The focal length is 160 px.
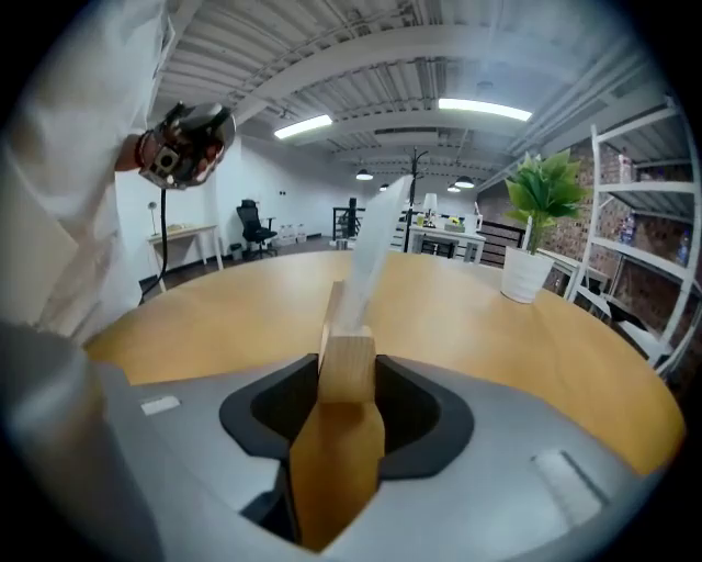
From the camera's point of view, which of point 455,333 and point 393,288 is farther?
point 393,288

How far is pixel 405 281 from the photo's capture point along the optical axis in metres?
0.404

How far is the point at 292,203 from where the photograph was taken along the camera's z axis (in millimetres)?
5340

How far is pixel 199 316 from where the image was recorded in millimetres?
229

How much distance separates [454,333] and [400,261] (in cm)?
38.7

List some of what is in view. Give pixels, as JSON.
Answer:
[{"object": "thin light card", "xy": [369, 249]}, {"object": "small pale wooden block", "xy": [348, 372]}]

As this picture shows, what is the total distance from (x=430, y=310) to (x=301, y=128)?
4.298m

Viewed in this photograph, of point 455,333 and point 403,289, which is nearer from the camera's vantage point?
point 455,333

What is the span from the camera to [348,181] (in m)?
7.391

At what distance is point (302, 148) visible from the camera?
16.127 ft

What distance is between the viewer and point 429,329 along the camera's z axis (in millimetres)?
228

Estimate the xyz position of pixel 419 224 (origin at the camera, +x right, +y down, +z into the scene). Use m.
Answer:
(0.959, -0.700, 2.083)

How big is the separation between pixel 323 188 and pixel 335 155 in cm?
155.9

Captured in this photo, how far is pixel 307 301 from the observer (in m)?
0.299

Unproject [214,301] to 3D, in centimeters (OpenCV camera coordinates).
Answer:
(-27.2, 5.1, 28.1)

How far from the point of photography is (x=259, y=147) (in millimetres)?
3691

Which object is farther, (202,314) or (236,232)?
(236,232)

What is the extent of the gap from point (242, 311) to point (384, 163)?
7942 millimetres
